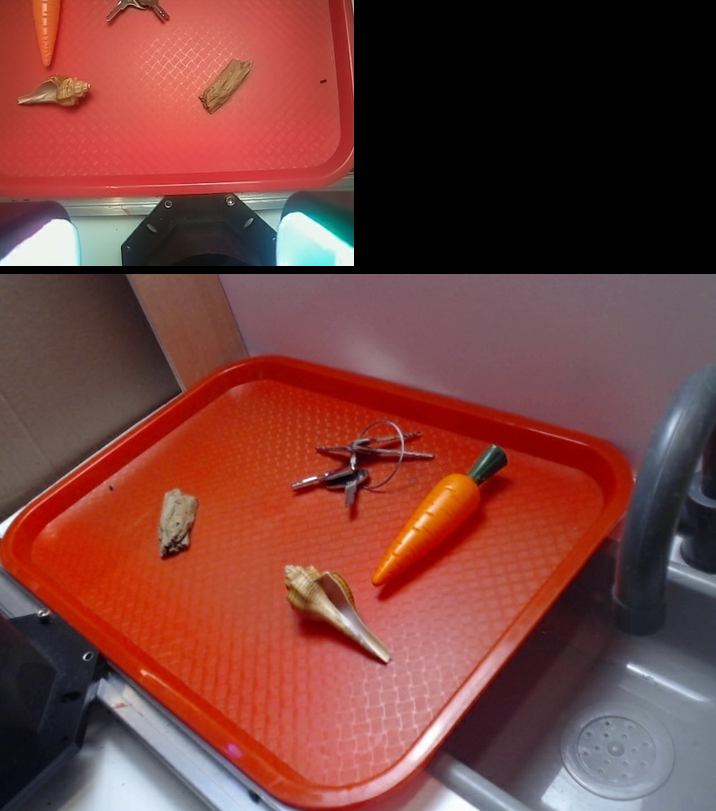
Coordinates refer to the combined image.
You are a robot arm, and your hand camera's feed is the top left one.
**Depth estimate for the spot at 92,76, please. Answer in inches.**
The camera is 11.1 inches from the spot at 92,76.

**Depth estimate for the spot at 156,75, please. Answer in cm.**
Somewhere near 28.3 centimeters.

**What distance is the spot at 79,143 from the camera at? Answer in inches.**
Depth: 11.1 inches.

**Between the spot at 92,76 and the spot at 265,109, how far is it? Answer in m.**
Just about 0.182 meters.

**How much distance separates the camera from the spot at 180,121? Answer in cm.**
It's about 28.3 centimeters away.

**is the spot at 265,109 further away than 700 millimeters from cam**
Nope

